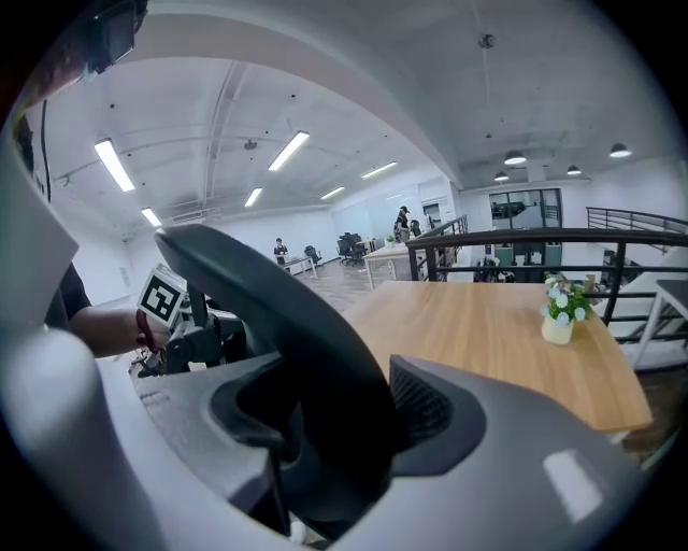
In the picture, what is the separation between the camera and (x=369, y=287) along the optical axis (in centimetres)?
370.7

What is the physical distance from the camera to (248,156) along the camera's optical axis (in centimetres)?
337.6

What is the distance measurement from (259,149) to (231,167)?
1.074 meters

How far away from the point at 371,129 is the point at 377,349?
206.64 inches

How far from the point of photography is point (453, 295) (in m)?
0.850

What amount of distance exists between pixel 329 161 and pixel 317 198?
6.272 ft

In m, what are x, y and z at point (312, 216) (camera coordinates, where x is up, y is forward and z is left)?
(2.528, 6.742, 1.371)

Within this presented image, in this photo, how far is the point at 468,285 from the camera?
89.8 centimetres

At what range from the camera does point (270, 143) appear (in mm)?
3172

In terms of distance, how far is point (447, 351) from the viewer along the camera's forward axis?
1.649 ft

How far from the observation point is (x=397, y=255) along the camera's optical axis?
2.461 meters

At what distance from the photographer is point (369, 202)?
20.485 feet

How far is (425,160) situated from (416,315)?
251.84 inches

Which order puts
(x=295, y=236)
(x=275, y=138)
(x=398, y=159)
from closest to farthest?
1. (x=275, y=138)
2. (x=398, y=159)
3. (x=295, y=236)

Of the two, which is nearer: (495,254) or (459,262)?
(459,262)

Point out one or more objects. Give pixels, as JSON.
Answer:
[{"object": "small white pot", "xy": [557, 327]}, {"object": "desk", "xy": [505, 354]}]

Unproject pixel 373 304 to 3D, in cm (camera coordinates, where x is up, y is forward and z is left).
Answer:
(-18.1, 100.2, -18.6)

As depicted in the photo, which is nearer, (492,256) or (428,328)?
(428,328)
